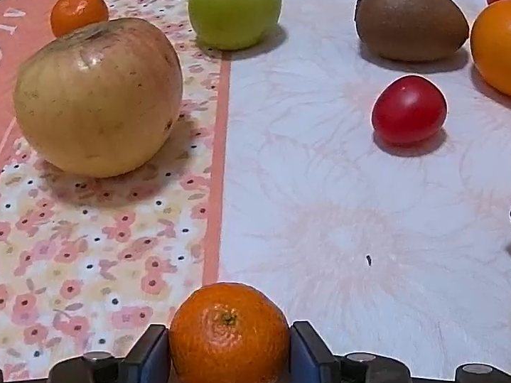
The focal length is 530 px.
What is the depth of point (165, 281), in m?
0.190
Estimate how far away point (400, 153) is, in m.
0.224
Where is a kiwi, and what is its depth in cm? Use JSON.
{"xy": [412, 20], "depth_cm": 24.7}
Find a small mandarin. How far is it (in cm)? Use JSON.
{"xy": [229, 341], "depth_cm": 13.8}
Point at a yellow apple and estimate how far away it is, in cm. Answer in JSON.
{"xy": [97, 98], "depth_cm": 18.7}
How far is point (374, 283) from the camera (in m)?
0.181
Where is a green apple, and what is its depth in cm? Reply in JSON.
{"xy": [234, 5], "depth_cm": 26.5}
